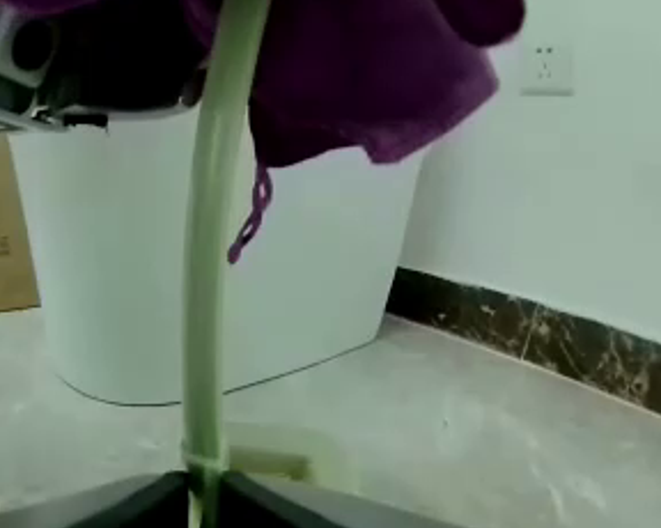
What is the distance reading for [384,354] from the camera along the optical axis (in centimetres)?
52.5

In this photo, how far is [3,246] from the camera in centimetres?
41.8

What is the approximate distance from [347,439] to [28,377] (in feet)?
1.17

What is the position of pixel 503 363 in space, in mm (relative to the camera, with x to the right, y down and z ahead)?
(282, 148, 552)

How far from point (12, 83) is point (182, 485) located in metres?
0.16

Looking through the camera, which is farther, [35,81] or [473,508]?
[473,508]

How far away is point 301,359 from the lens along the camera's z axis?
17.08 inches

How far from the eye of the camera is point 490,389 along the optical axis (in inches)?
18.06

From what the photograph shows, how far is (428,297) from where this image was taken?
678mm

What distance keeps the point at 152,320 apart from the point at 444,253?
1.765ft

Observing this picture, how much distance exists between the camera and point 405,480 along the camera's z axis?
267 mm

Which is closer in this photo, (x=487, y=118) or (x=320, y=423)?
(x=320, y=423)

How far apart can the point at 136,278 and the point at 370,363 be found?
0.35 m

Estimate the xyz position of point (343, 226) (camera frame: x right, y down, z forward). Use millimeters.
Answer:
(15, -44, 417)

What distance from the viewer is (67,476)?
17.1 centimetres

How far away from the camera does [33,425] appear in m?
0.21

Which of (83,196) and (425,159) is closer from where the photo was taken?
(83,196)
